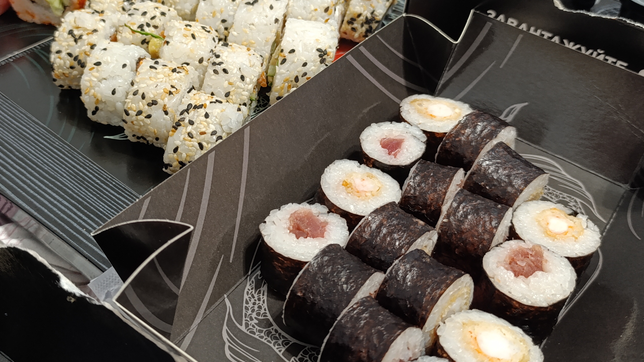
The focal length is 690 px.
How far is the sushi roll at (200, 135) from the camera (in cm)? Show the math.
Opposite edges: (163, 169), (248, 109)
Actual size ≈ 4.5 cm
Size in the image = sqrt((248 - 163)^2 + (169 - 109)^2) = 104 px
Depth = focal length * actual size / size in the image = 690 * 4.5 / 104 = 29.9 cm
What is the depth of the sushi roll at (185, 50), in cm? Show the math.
Opposite edges: (216, 34), (197, 85)
Actual size ≈ 2.8 cm
Size in the image = sqrt((216 - 197)^2 + (85 - 34)^2) = 54 px
Depth = focal length * actual size / size in the image = 690 * 2.8 / 54 = 35.8 cm
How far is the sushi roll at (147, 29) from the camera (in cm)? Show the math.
Opposite edges: (174, 9), (151, 57)
Actual size ≈ 2.9 cm
Size in the image = sqrt((174 - 151)^2 + (57 - 9)^2) = 53 px
Depth = focal length * actual size / size in the image = 690 * 2.9 / 53 = 37.8 cm
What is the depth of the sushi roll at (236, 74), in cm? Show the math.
Opposite edges: (244, 46), (227, 100)
Actual size ≈ 2.9 cm
Size in the image = sqrt((244 - 227)^2 + (100 - 46)^2) = 57 px
Depth = focal length * actual size / size in the image = 690 * 2.9 / 57 = 35.1 cm
